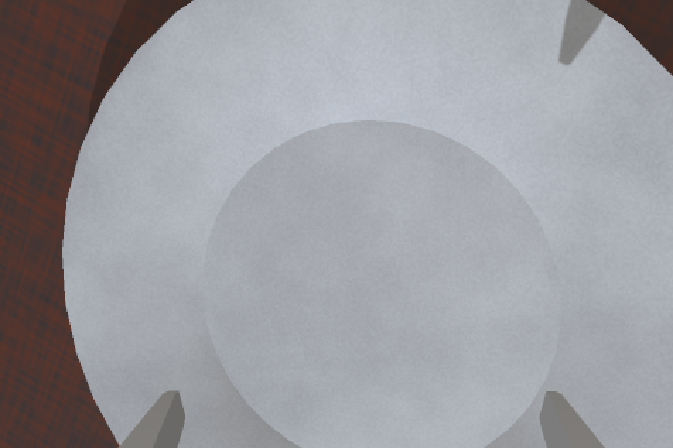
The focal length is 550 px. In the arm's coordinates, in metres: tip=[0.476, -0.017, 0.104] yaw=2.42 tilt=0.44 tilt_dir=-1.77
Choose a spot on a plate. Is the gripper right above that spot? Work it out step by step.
Plate: pixel (403, 266)
Where the gripper would land: (407, 312)
Gap right in the picture ≈ -0.001 m
Gap up in the picture ≈ 0.014 m
Picture right, in the arm's axes = (cos(yaw), sin(yaw)) = (cos(2.42), sin(2.42)) = (-0.751, 0.661)
Picture up, in the arm's axes = (-sin(yaw), cos(yaw)) = (-0.661, -0.751)
Move = gap right × picture right + gap up × picture up = -0.001 × (-0.751, 0.661) + 0.014 × (-0.661, -0.751) = (-0.009, -0.011) m
New position = tip + move = (0.476, -0.017) + (-0.009, -0.011) = (0.467, -0.028) m
Length of the move = √((-0.009)² + (-0.011)²) = 0.014 m
Lined up (within 0.02 m)? 0.014 < 0.02, so yes
